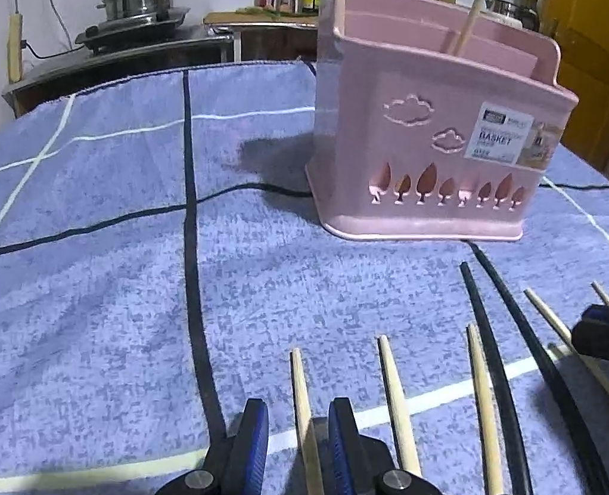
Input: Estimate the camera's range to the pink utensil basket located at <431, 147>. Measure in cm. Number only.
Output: 17.9
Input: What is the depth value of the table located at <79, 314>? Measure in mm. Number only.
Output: 150
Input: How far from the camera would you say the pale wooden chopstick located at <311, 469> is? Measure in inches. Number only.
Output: 4.3
